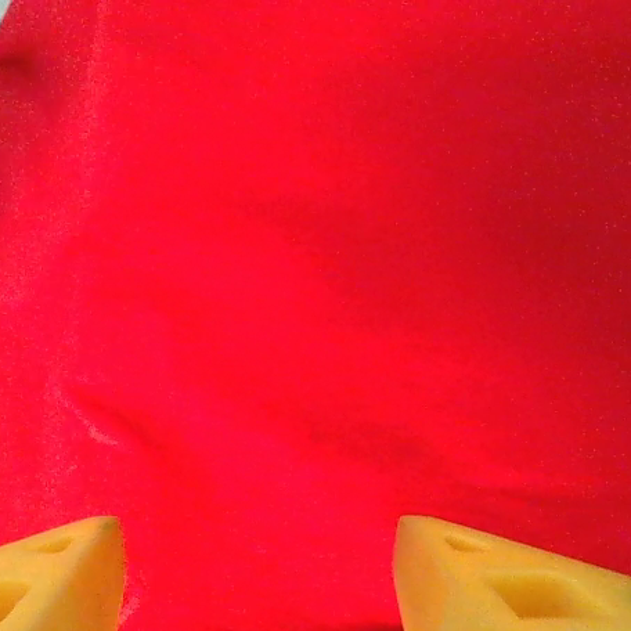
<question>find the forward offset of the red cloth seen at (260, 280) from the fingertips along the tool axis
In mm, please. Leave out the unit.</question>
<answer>114</answer>
